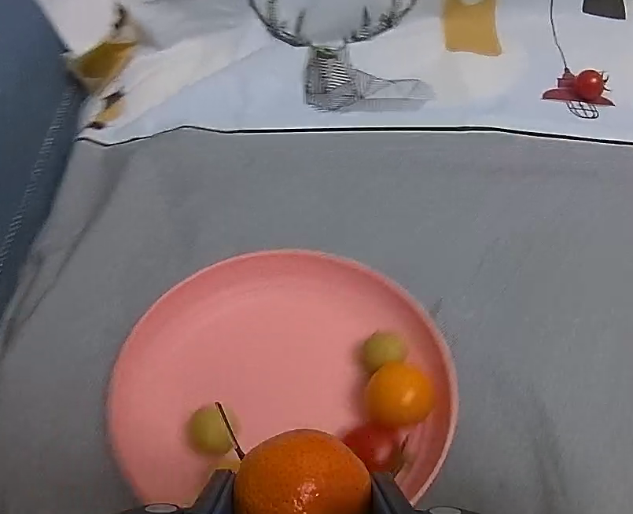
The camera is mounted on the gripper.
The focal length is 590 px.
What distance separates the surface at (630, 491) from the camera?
It's about 294 millimeters away.
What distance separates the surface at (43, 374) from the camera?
It's about 348 millimeters away.
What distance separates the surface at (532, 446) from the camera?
It's about 318 millimeters away.
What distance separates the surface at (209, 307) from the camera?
It's about 377 millimeters away.
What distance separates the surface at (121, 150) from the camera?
It's about 506 millimeters away.
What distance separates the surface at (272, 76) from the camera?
It's about 561 millimeters away.
